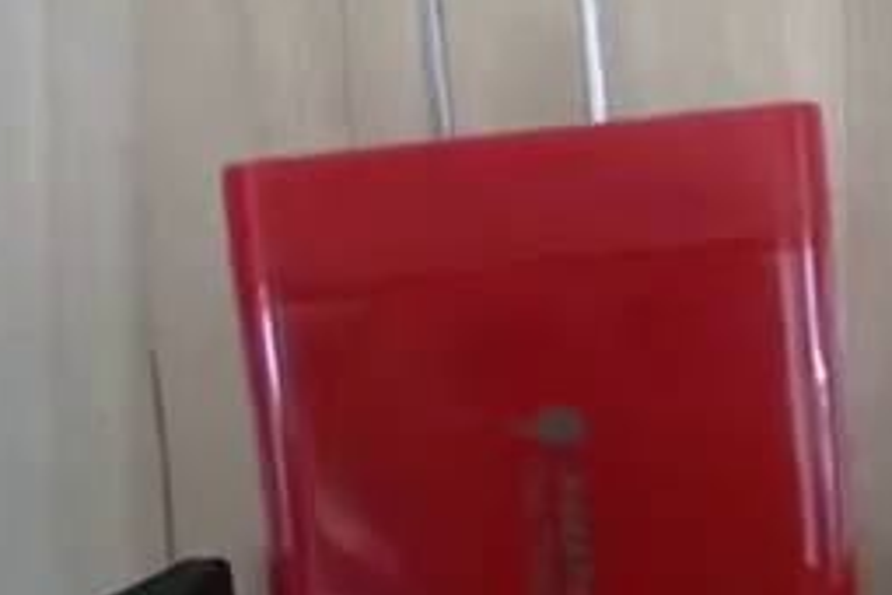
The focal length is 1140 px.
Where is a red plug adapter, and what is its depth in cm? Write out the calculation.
Position in the image: (533, 299)
Endpoints: (261, 429), (829, 378)
Size in the image = sqrt((829 - 261)^2 + (429 - 378)^2) = 570 px
Physical size: about 4.1 cm
Depth = focal length * physical size / size in the image = 1140 * 4.1 / 570 = 8.2 cm
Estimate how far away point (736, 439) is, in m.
0.081
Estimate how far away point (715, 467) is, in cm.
8.1
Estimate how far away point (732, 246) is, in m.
0.080
